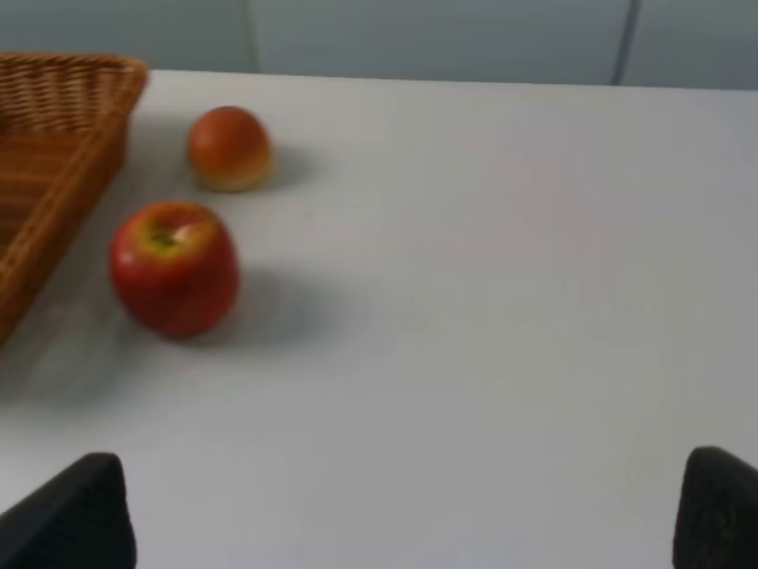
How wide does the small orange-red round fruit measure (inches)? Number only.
2.6
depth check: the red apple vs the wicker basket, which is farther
wicker basket
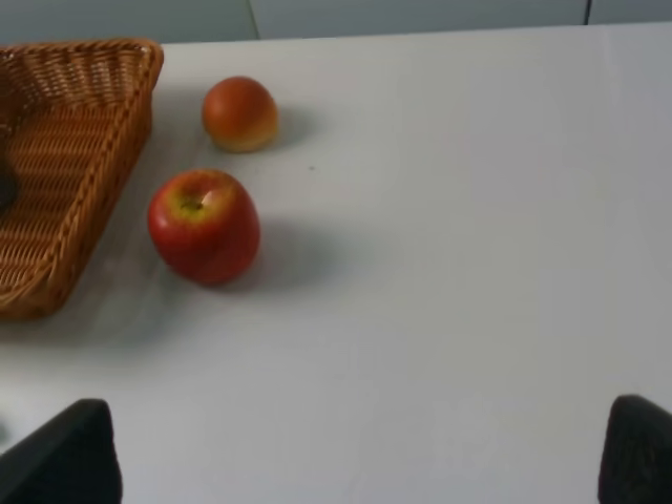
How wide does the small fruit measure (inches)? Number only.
2.6
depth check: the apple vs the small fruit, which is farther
small fruit
